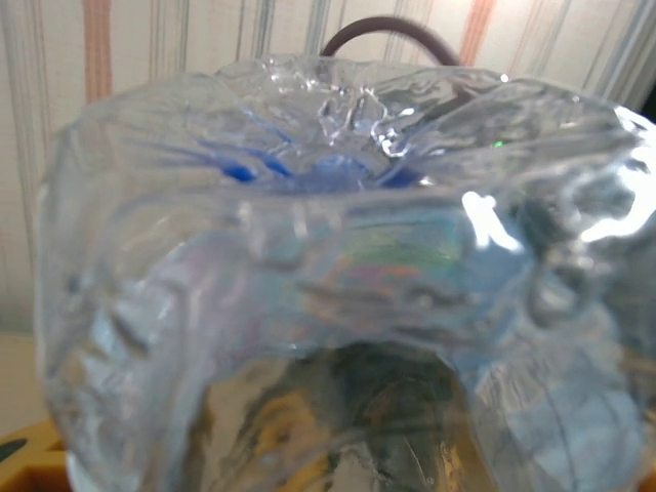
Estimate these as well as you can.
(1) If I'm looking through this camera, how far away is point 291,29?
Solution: 56.5 centimeters
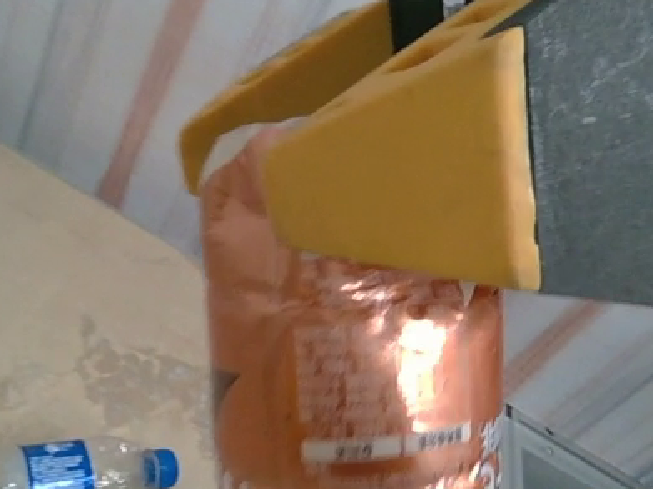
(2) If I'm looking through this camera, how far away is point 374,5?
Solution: 16.3 centimeters
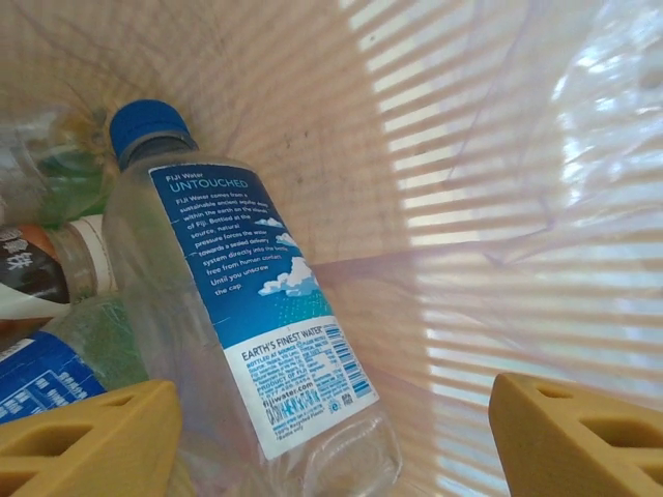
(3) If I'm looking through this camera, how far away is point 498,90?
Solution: 9.0 centimeters
